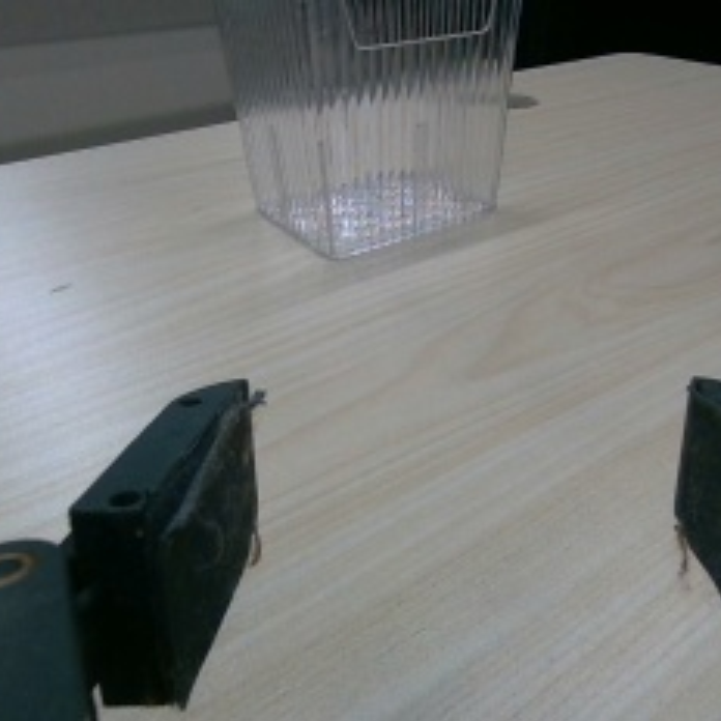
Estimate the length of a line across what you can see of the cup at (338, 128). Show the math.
True size: about 12.0 cm
Edge pixels: (240, 128), (505, 128)
Size in the image = 505 - 240 = 265 px
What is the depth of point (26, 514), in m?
0.17
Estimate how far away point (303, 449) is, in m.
0.19
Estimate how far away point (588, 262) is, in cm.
29.0
